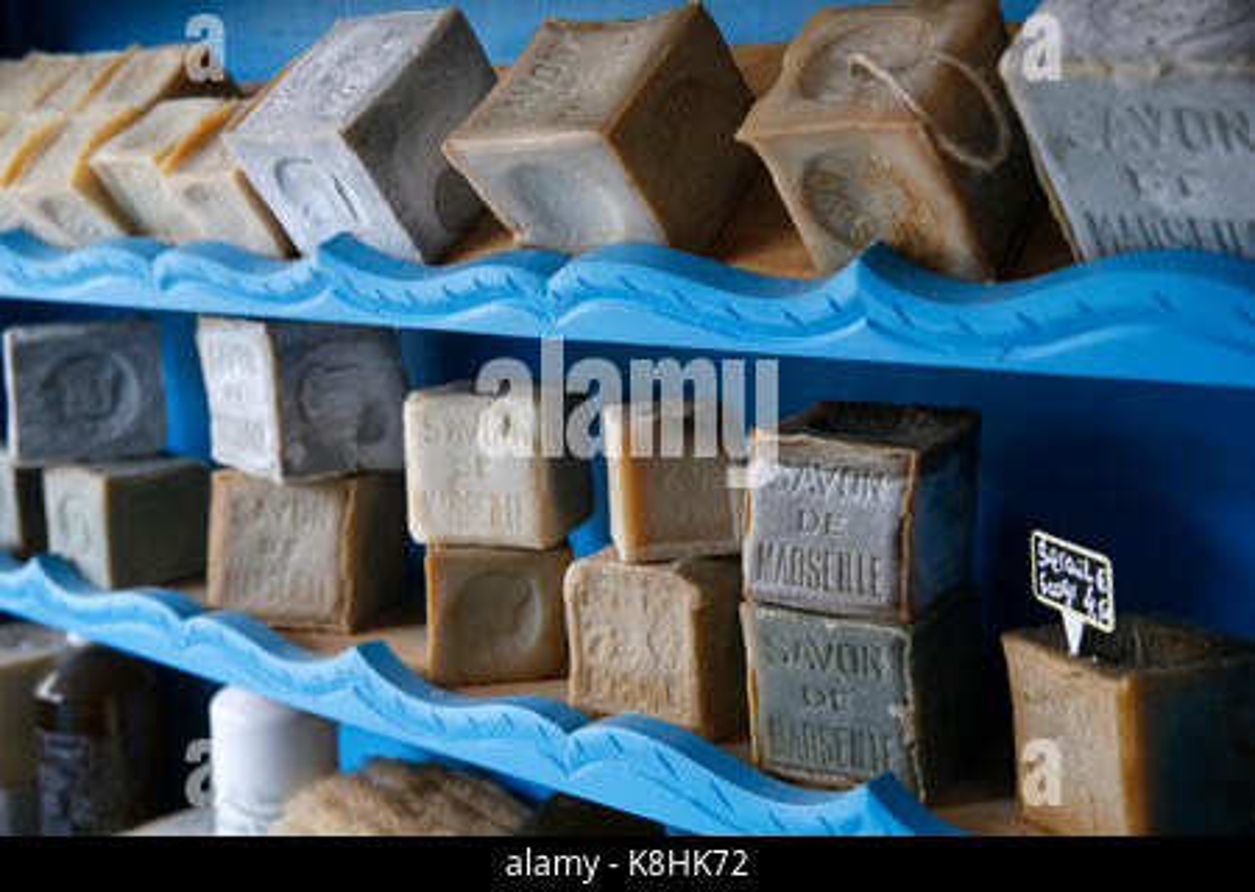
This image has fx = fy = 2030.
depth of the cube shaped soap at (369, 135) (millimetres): 849
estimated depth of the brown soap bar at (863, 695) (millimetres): 793
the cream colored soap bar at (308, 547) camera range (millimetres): 1014
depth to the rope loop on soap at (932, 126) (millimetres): 704
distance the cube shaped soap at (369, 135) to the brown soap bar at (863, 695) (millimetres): 308
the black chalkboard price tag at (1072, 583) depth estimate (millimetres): 756
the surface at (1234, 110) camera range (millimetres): 634
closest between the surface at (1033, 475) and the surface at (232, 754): surface at (1033, 475)
